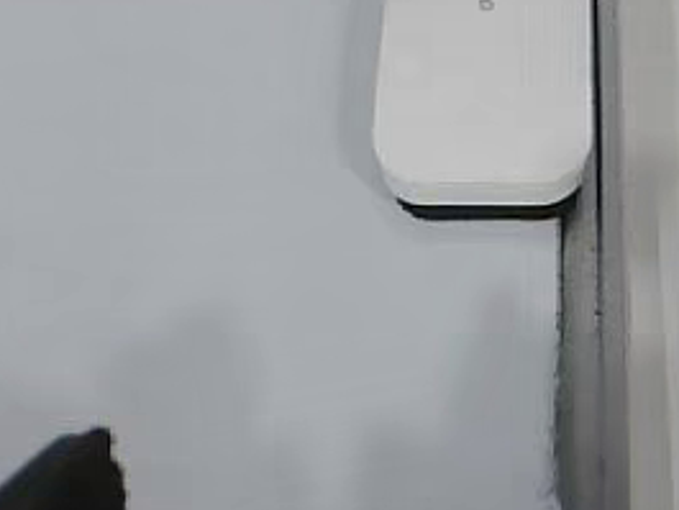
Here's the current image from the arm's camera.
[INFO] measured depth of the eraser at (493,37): 0.360 meters
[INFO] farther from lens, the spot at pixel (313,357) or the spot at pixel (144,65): The spot at pixel (144,65)
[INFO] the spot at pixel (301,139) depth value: 0.388 meters
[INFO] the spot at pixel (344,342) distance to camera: 0.344 meters
